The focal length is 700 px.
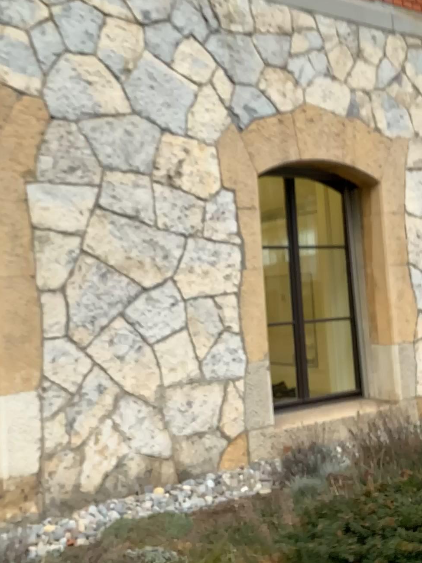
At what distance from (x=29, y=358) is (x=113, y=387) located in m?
0.58

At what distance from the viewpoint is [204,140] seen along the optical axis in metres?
4.82

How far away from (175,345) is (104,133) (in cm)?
144

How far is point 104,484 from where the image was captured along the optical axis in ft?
13.9

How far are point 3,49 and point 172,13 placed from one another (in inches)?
50.2

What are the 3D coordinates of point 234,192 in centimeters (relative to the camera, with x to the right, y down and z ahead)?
(17, -63, 493)

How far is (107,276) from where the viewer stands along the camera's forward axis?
14.3 ft

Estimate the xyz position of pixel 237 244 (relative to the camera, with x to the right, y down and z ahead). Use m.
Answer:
(0.19, -0.26, 4.92)

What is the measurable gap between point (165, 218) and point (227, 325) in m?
0.87

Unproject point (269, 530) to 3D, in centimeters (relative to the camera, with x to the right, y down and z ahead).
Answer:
(13, 54, 156)

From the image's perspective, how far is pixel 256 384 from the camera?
495 cm

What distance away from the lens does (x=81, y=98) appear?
4295mm

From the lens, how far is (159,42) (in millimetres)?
4640

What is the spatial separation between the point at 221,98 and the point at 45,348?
7.00ft

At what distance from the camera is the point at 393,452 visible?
4.03 m

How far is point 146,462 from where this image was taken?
4407 mm

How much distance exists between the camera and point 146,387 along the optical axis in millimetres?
4466
